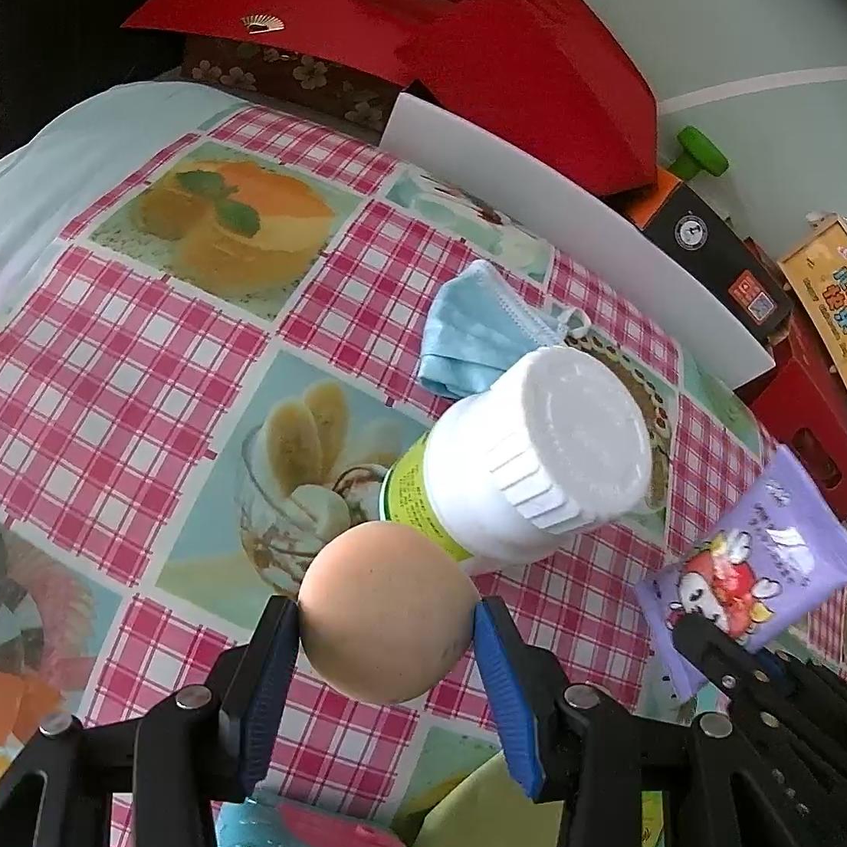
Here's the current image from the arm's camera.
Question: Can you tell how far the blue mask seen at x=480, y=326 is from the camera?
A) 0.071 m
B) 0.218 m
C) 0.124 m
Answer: B

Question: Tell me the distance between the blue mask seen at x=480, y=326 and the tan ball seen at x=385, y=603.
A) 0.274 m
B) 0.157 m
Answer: B

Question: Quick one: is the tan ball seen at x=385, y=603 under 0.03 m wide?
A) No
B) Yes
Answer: A

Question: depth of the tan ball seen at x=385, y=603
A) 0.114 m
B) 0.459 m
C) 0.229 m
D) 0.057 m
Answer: A

